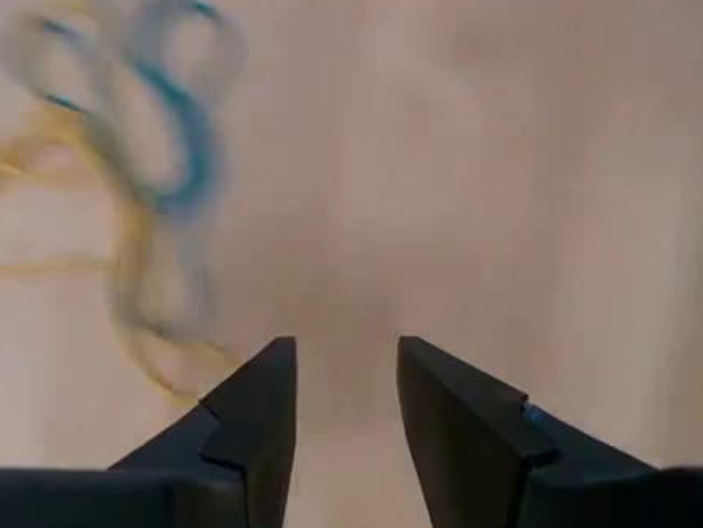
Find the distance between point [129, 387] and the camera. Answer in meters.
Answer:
about 0.186 m
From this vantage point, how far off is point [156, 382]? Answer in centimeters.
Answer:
about 18.8 cm
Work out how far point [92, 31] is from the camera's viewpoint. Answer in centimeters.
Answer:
about 17.8 cm
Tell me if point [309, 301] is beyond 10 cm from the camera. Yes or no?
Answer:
yes
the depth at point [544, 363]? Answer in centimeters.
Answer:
about 21.3 cm
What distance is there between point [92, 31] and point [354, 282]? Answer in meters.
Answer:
about 0.131 m
